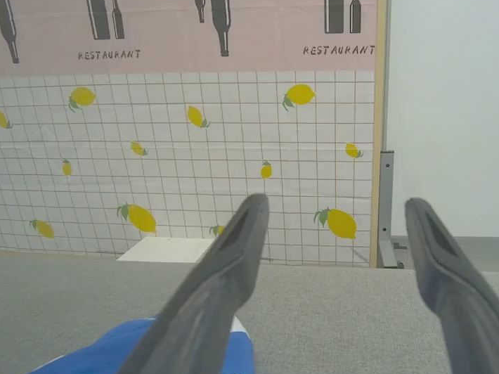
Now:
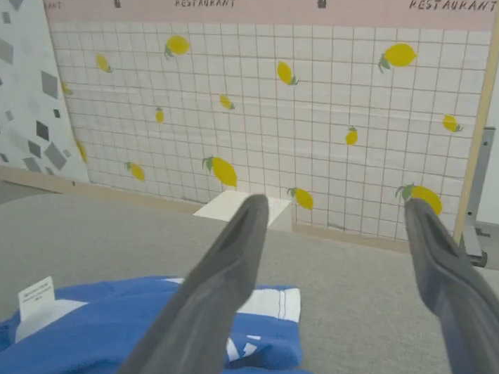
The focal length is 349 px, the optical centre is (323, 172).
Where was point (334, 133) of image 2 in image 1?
[250, 168]
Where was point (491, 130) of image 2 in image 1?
[390, 153]
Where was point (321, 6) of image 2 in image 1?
[224, 55]
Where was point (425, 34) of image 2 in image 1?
[319, 75]
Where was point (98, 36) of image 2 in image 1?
out of view
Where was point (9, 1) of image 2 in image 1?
out of view
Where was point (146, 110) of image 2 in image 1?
[52, 164]
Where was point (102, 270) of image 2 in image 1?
[9, 321]
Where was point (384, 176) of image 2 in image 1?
[301, 203]
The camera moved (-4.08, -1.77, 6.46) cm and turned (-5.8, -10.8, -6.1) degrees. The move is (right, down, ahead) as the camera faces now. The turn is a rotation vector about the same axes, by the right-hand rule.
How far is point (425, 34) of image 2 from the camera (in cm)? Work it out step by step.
Same point in image 1: (319, 75)
Lens distortion: small
Without the rotation = (319, 75) rotated by (5.8, 10.8, 6.1) degrees = (399, 37)
Parallax in x = 399 - 425 = -26 px
Pixels from centre = 399 - 323 = 76 px
Depth = (focal length × move right - pixels from centre × move ahead) / parallax = (349 × (-4.08) - 76 × 6.46) / (-26) = (-1423.92 - 490.96) / (-26) = -1914.88 / (-26) = 73.6 cm
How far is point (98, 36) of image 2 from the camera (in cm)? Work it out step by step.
Same point in image 1: out of view, so can't triangulate
Estimated depth ≈ 99.4 cm
